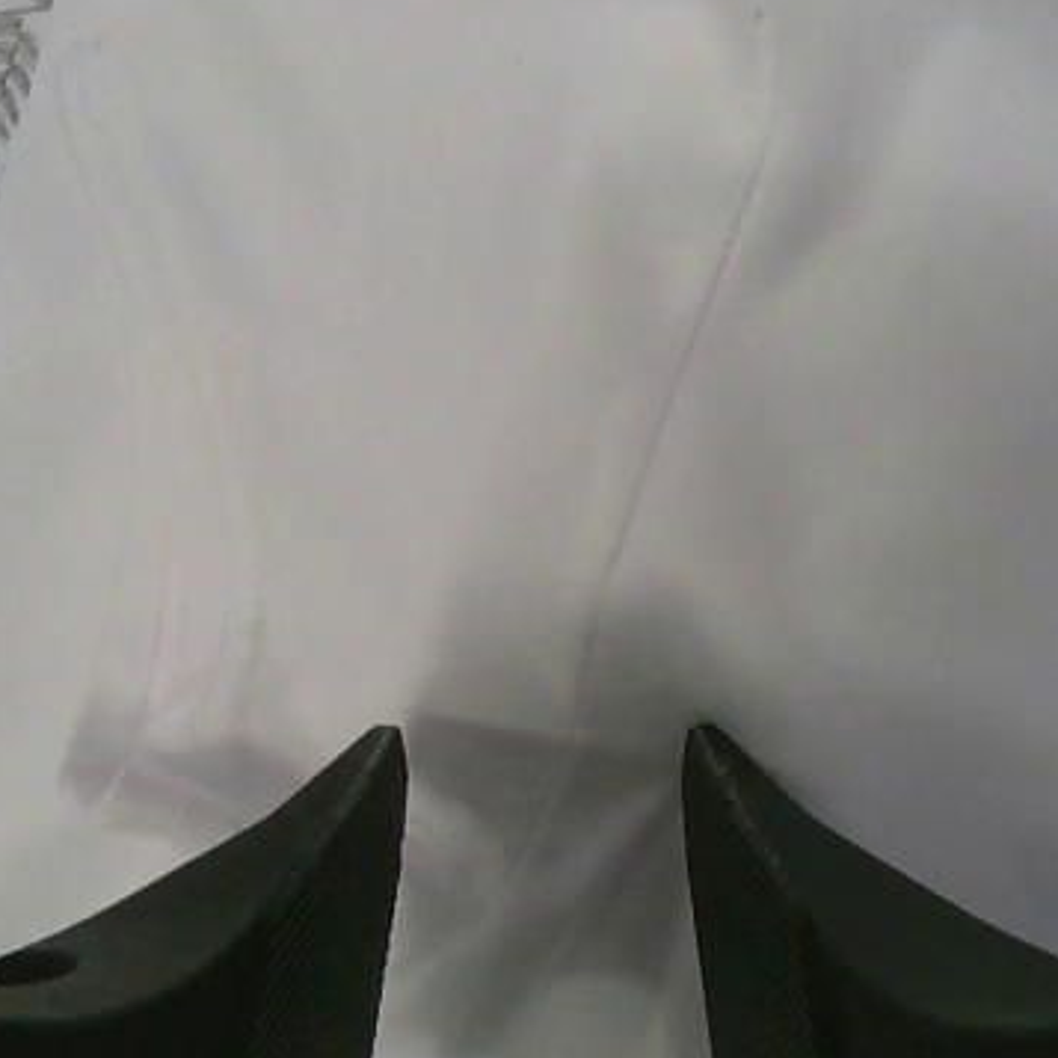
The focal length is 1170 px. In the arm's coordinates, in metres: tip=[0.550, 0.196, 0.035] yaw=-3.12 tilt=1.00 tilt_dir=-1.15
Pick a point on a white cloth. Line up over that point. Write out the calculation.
White cloth: pixel (890, 327)
Spot straight below the gripper: (615, 736)
Offset right in the picture: about 0.039 m
Offset up in the picture: about 0.052 m
Picture right, in the arm's axes = (cos(yaw), sin(yaw)) = (cos(-3.12), sin(-3.12)) = (-1.000, -0.022)
Picture up, in the arm's axes = (-sin(yaw), cos(yaw)) = (0.022, -1.000)
Move = offset right * picture right + offset up * picture up = 0.039 * (-1.000, -0.022) + 0.052 * (0.022, -1.000) = (-0.038, -0.053) m
Target = tip + move = (0.550, 0.196) + (-0.038, -0.053) = (0.512, 0.143) m
Distance to move = sqrt((-0.038)^2 + (-0.053)^2) = 0.065 m
Already lined up (within 0.02 m)? 0.065 >= 0.02, so no
